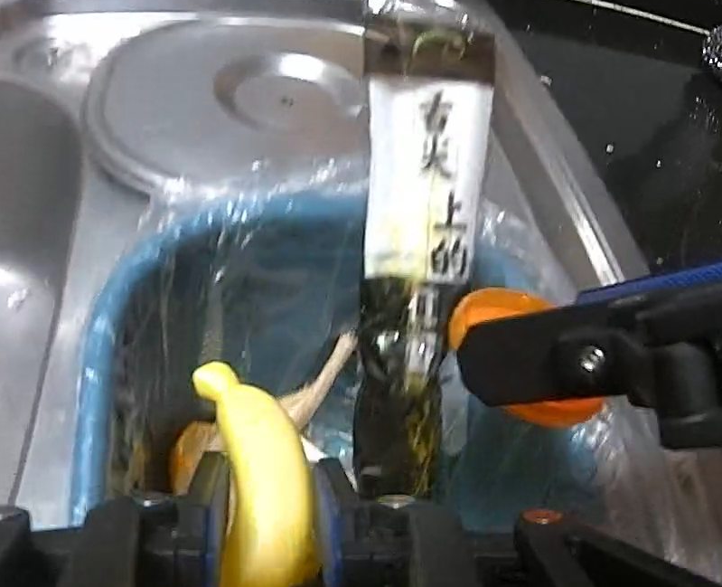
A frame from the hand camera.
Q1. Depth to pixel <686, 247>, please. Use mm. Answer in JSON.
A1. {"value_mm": 296}

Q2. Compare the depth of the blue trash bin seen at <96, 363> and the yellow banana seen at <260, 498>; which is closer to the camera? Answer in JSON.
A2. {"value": "yellow banana"}

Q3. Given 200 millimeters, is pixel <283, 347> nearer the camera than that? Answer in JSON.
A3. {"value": false}

